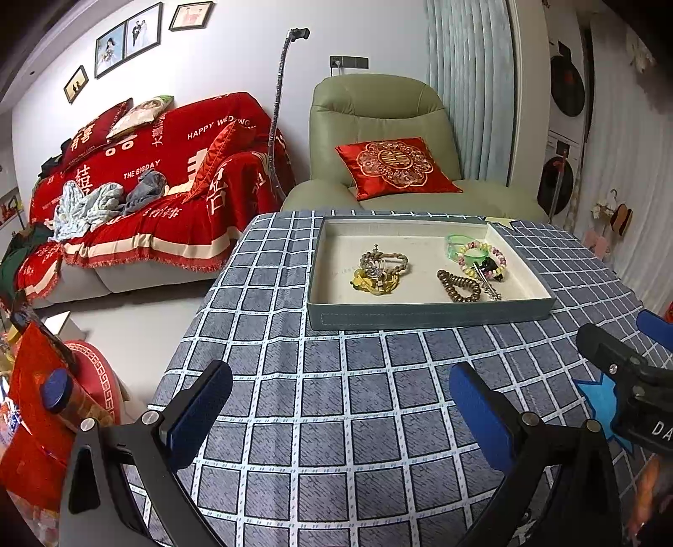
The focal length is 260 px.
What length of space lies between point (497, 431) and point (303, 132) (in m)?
1.790

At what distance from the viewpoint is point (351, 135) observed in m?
1.088

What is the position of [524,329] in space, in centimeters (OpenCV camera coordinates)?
(21.4, 4.8, 24.3)

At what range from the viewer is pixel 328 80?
1038 millimetres

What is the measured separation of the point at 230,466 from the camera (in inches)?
5.87

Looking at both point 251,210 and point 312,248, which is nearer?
point 312,248

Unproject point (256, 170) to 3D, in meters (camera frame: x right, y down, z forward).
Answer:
(-0.289, -0.410, 0.808)

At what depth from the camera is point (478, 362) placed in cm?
21.7

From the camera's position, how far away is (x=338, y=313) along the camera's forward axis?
244mm

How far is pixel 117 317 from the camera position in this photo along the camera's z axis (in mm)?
1049

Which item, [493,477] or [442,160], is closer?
[493,477]

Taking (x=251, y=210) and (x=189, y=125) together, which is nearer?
(x=251, y=210)

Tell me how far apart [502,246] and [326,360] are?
0.332 metres

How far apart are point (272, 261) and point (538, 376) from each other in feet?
1.188

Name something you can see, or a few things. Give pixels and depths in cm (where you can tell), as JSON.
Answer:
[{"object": "red-covered sofa", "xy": [168, 214], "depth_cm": 87.3}, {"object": "silver hair pin", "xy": [487, 285], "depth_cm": 29.1}, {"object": "brown spiral hair tie", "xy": [458, 285]}, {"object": "shallow grey-green tray", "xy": [424, 313], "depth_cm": 24.0}, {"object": "green armchair", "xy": [379, 126], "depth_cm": 109.3}, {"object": "table", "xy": [337, 379], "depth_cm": 21.4}]

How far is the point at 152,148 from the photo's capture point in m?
1.113

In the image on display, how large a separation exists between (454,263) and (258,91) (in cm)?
169.6

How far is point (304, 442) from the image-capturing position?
0.169 meters
